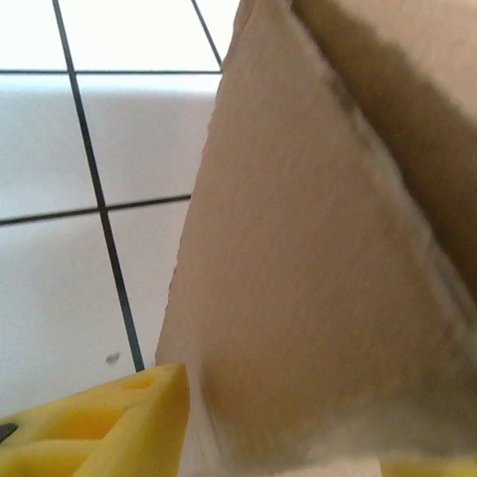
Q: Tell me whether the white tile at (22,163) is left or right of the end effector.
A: left
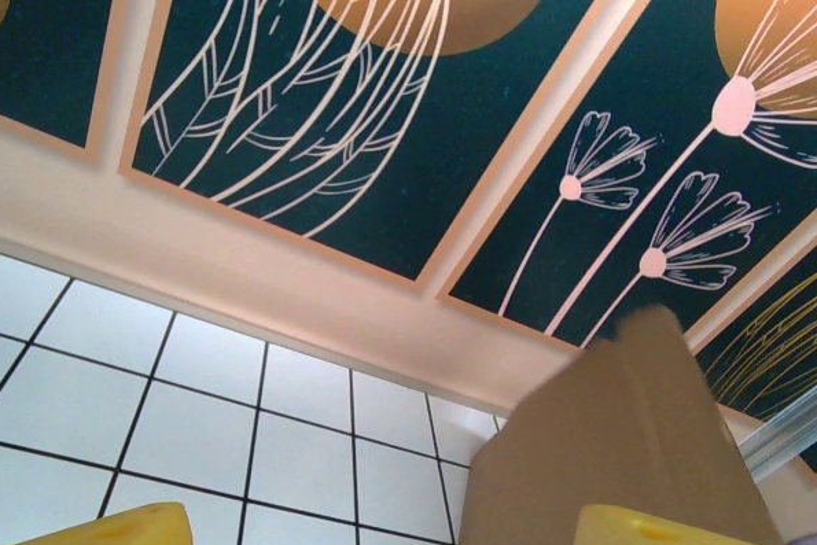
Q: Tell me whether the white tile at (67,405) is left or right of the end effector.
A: left
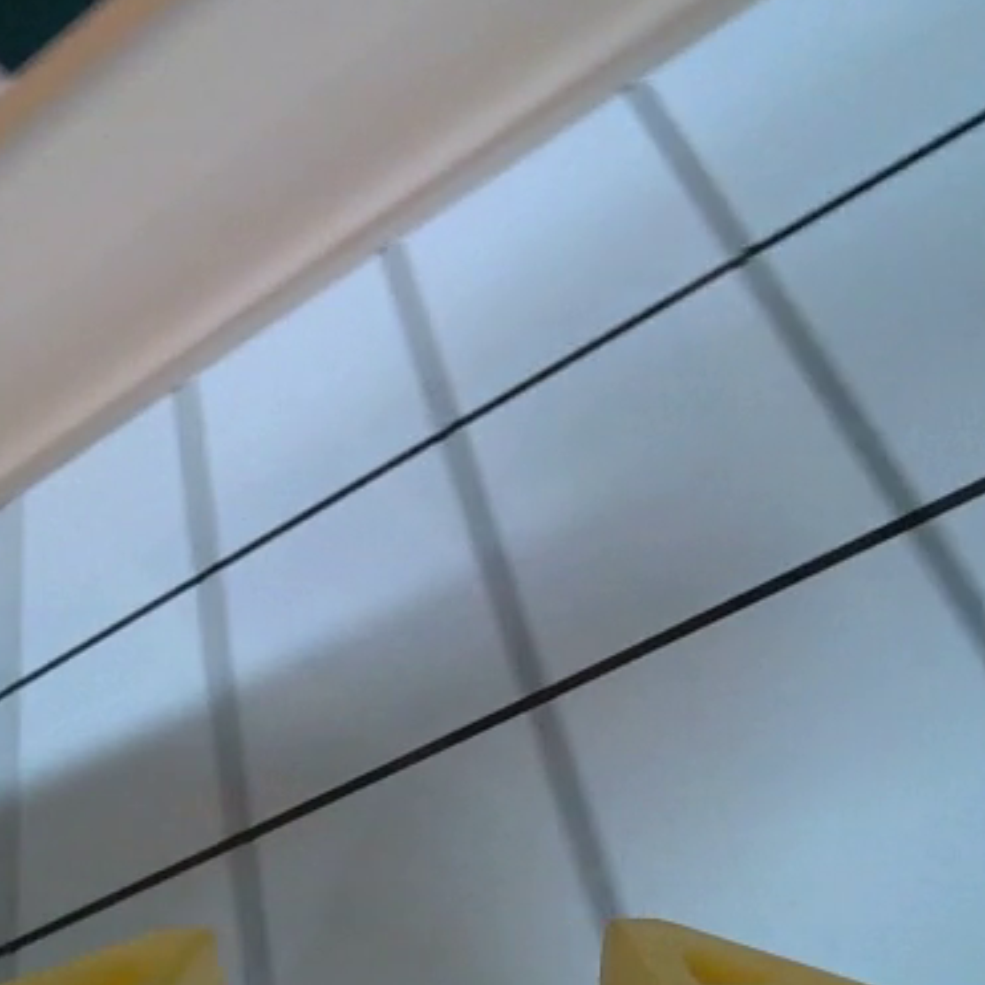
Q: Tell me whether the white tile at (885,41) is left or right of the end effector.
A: right
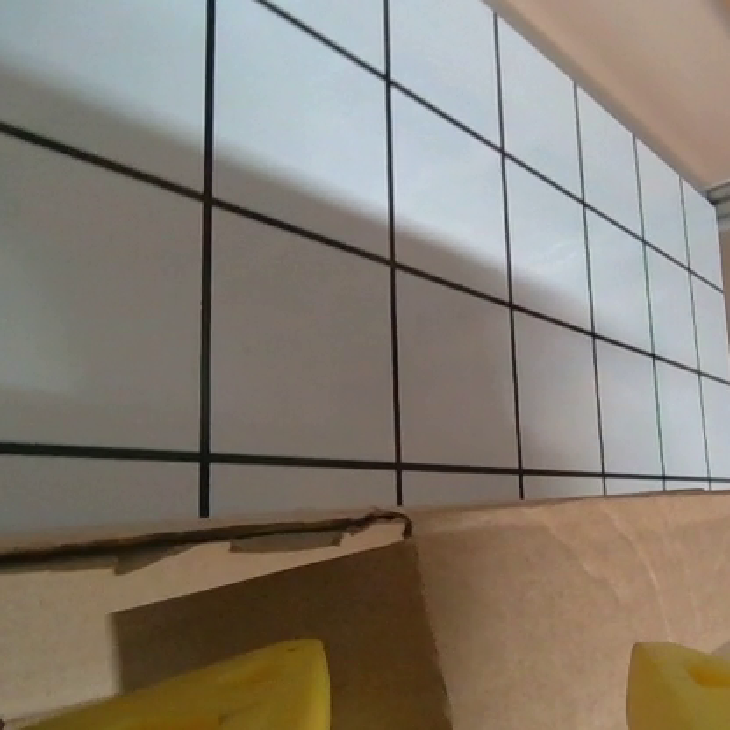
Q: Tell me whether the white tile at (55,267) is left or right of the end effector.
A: left
